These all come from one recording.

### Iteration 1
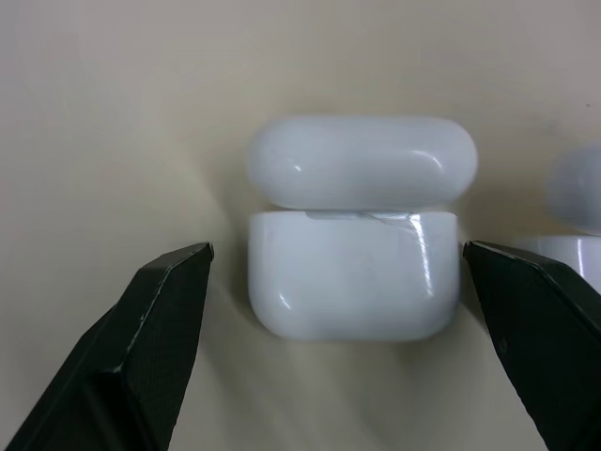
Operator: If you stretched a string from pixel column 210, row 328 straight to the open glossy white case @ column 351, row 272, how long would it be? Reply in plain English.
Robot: About 1.7 in, straight-line.
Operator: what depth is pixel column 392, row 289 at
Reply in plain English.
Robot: Depth: 3.3 in.

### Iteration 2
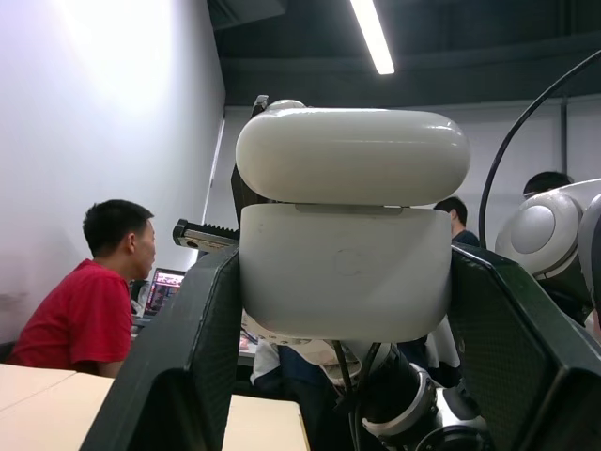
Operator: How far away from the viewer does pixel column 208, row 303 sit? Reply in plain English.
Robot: 2.8 in.
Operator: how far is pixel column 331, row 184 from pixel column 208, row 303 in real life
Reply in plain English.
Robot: About 1.4 in.
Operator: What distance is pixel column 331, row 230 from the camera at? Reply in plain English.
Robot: Estimated at 3.5 in.

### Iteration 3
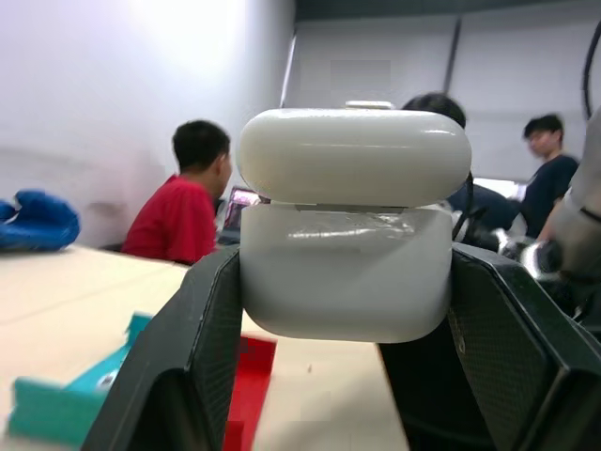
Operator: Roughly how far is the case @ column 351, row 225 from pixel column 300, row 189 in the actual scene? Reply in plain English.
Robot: Roughly 0.6 in in a straight line.
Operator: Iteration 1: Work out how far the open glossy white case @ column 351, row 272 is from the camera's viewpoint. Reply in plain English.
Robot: Maybe 3.3 in.

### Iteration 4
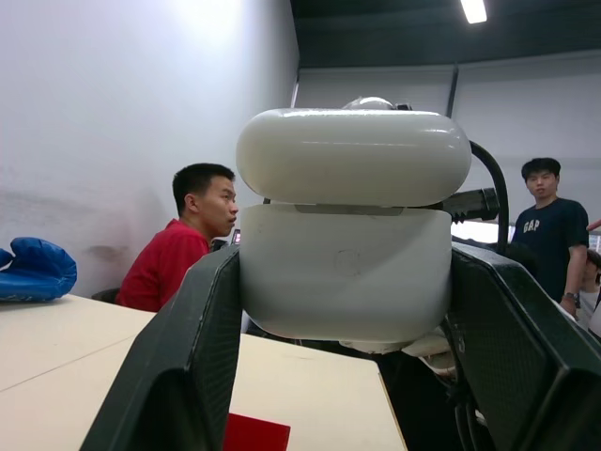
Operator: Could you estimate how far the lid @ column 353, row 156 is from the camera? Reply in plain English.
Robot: Roughly 3.1 in from the viewpoint.
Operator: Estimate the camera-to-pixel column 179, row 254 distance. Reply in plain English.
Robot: 40.4 in, roughly.
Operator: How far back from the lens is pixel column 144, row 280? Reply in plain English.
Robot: Estimated at 40.1 in.
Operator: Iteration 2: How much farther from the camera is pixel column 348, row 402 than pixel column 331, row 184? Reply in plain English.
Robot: Approximately 7.6 in.

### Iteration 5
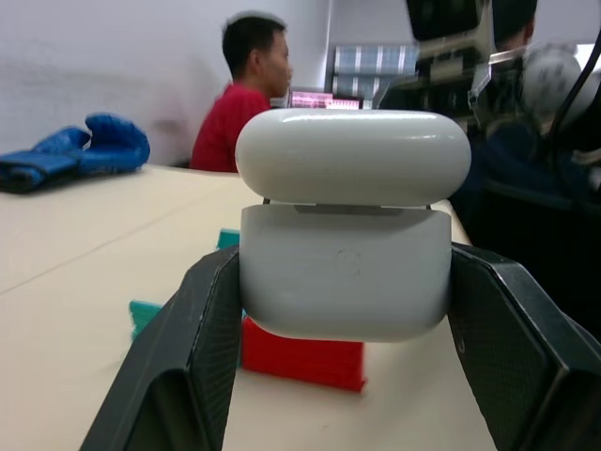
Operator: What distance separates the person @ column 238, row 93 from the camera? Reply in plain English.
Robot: Roughly 40.2 in from the viewpoint.

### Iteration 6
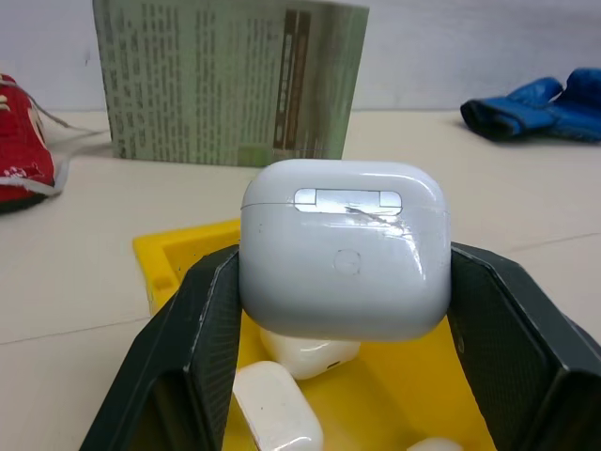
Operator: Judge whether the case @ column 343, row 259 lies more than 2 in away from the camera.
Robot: Yep
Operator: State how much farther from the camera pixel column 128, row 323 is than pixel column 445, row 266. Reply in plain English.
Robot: Pixel column 128, row 323 is farther by 5.0 in.
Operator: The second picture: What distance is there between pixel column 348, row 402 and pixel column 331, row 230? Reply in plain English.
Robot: Approximately 9.1 in.
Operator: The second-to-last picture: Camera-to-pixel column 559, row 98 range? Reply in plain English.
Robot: The depth is 10.9 in.
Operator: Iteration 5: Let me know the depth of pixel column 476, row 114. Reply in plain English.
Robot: 9.2 in.
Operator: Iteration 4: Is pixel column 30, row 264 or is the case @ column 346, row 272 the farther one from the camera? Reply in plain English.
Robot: Probably pixel column 30, row 264.
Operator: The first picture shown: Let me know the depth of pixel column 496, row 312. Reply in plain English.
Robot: It's about 3.1 in away.
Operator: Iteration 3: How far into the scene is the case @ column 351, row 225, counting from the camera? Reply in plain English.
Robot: That's 3.4 in.
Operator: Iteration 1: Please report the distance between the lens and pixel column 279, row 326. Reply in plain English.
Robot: 3.4 in from the camera.
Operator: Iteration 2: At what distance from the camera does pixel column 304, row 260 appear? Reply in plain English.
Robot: The camera is 3.5 in from pixel column 304, row 260.
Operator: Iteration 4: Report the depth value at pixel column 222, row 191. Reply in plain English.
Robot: 48.0 in.
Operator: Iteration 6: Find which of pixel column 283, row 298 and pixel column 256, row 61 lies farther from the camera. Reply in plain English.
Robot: Pixel column 256, row 61 is the more distant one.
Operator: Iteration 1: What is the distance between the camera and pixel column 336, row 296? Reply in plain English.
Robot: Maybe 3.3 in.
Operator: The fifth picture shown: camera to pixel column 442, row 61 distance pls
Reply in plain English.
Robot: The depth is 8.9 in.
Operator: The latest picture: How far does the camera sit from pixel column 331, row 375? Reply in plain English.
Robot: Roughly 7.6 in.
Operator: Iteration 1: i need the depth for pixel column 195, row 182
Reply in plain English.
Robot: Close to 4.2 in.
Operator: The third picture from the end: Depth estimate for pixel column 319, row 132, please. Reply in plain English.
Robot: Estimated at 3.1 in.
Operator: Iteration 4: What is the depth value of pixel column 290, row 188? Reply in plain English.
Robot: 3.3 in.
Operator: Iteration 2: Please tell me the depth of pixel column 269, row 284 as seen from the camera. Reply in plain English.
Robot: 3.5 in from the camera.
